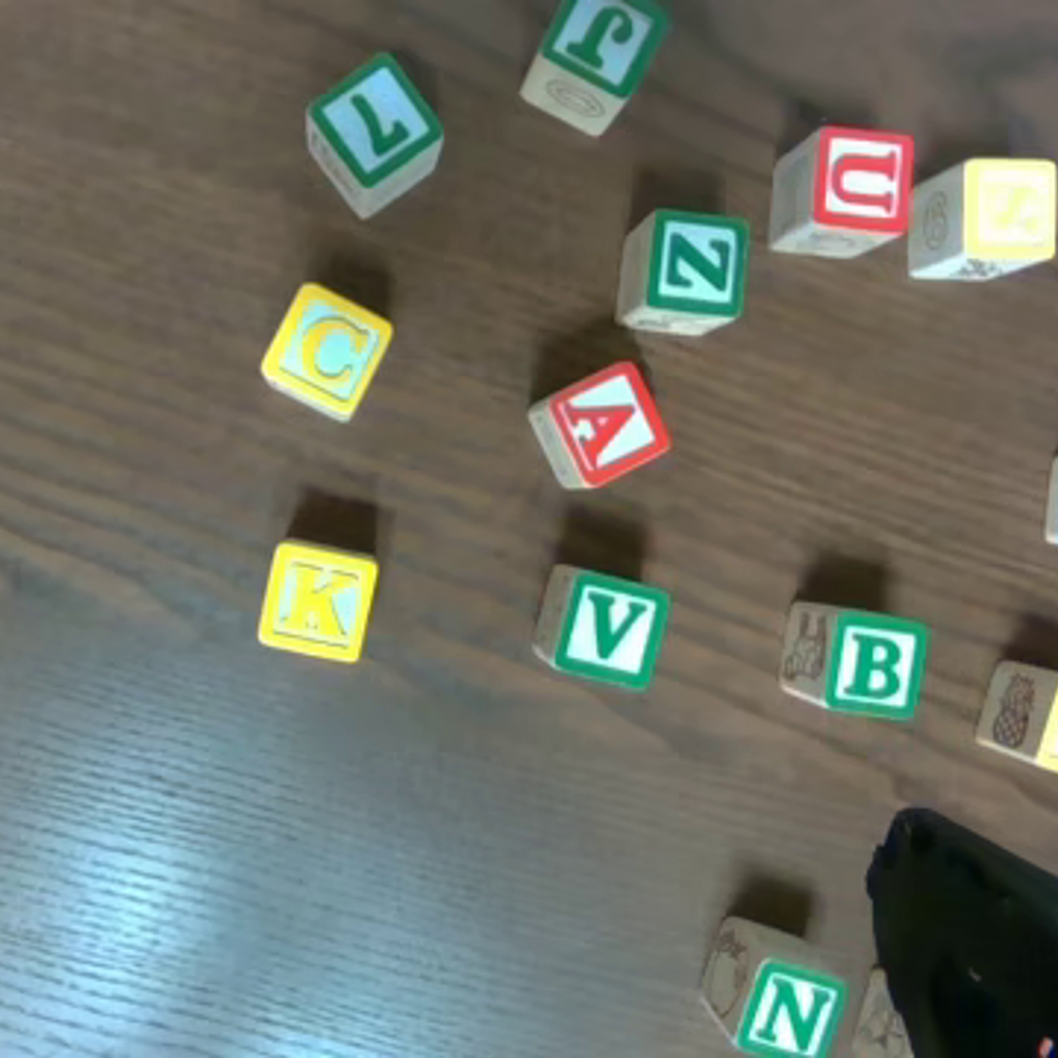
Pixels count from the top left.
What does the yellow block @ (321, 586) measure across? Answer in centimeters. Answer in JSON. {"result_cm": 3.0}
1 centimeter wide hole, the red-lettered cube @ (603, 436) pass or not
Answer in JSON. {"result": false}
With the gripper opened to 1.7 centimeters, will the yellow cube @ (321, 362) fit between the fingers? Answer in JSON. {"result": false}
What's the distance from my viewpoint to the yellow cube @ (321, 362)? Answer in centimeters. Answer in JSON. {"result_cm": 27.5}
